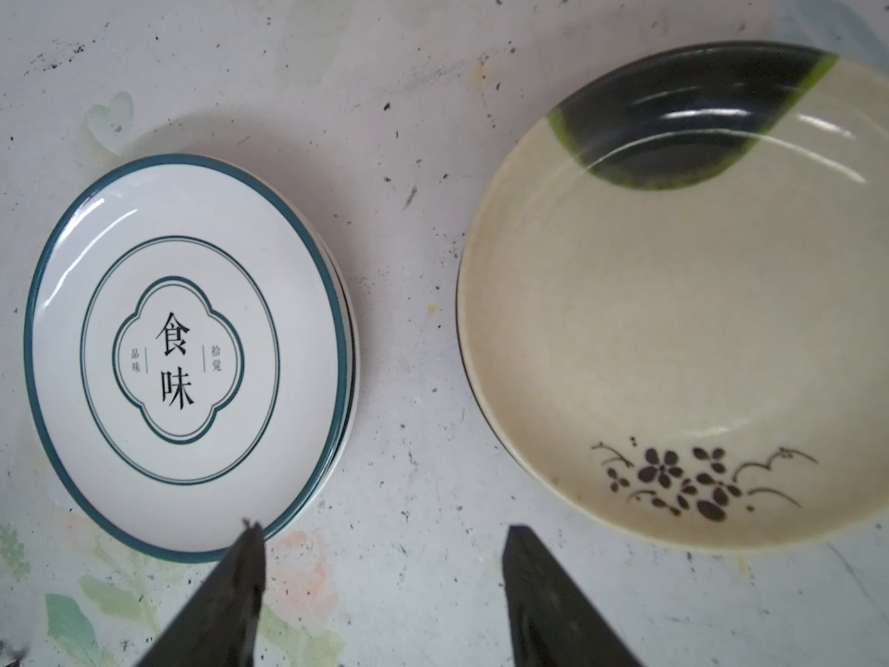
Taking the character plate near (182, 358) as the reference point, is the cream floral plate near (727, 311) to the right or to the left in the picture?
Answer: right
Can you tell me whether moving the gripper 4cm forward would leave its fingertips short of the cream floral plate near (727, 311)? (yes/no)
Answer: yes
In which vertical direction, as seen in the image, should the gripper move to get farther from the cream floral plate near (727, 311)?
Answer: down
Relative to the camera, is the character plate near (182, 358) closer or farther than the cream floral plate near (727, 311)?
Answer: farther
